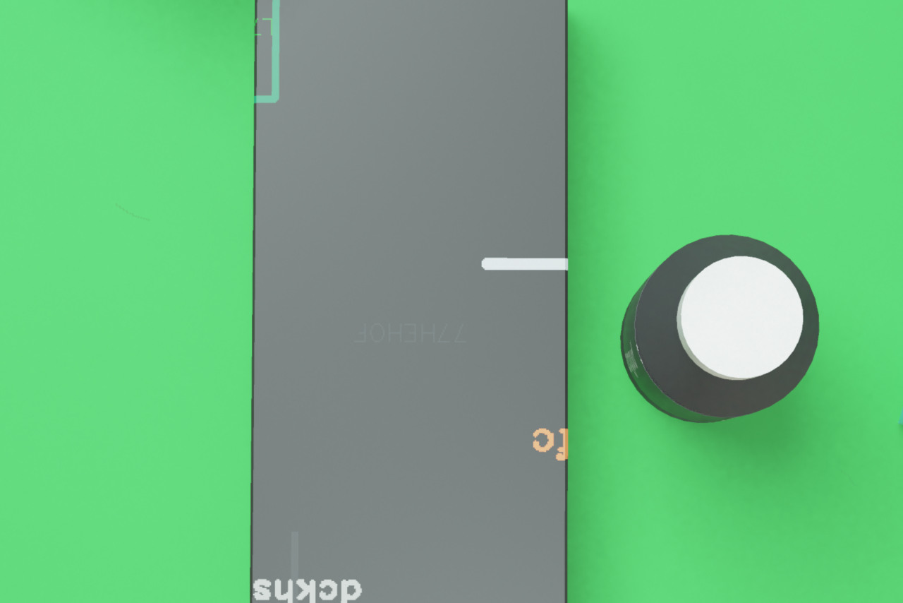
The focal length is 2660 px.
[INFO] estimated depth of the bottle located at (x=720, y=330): 65.5 cm
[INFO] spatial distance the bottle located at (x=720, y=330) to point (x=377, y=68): 13.4 cm
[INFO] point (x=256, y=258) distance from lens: 72.6 cm
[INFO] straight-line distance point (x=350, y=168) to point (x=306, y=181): 1.3 cm
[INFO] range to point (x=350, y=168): 72.8 cm
